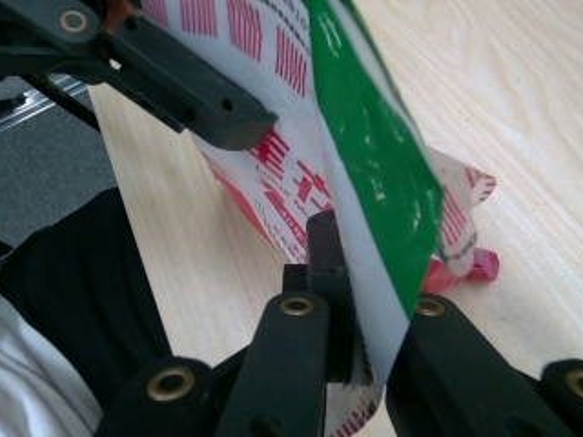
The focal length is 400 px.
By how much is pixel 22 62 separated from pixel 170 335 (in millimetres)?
167

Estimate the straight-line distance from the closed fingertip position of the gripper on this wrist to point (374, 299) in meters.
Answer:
0.045

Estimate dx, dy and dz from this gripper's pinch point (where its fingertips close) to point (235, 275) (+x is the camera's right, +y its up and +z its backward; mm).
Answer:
(-45, -27, -118)

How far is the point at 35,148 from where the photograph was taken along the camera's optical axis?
1088 millimetres

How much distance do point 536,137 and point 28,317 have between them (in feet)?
1.224

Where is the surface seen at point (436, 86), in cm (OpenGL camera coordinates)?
(9.0, 8.2, -24.3)

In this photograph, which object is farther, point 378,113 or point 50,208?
point 50,208

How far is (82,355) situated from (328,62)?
31.7 cm

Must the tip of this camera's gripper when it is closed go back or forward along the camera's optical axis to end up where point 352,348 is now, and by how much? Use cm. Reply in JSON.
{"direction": "back", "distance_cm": 2.9}

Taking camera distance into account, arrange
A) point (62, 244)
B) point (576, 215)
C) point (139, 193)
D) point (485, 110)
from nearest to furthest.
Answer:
point (576, 215) < point (485, 110) < point (139, 193) < point (62, 244)

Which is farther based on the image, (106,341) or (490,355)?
(106,341)

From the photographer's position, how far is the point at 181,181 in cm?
25.7

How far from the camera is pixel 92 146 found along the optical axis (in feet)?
3.442

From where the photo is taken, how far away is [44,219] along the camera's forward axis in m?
1.003

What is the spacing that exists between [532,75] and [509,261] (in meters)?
0.118

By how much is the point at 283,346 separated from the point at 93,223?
341mm

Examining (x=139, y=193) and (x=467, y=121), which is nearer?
(x=467, y=121)

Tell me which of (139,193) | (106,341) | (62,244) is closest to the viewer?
(139,193)

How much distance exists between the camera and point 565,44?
0.235 metres

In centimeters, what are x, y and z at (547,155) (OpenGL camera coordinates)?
(14.3, 3.5, -21.5)

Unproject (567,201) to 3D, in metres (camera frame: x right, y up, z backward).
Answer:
(0.147, 0.009, -0.205)

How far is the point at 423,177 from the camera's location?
2.37 inches

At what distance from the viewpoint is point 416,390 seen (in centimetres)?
6.4

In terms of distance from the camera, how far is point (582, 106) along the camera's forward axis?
0.220 meters

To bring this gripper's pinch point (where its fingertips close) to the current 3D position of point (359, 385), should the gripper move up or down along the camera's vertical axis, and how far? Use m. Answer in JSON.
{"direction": "down", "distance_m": 0.029}

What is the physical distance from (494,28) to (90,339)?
0.360 meters

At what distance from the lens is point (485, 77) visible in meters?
0.238
